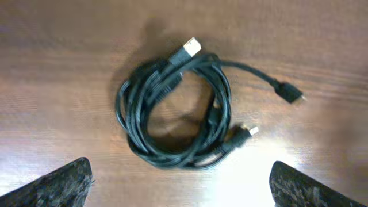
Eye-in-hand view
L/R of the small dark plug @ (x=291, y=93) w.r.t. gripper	right
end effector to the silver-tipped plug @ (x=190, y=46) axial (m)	0.132
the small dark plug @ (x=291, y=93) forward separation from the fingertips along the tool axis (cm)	13.0
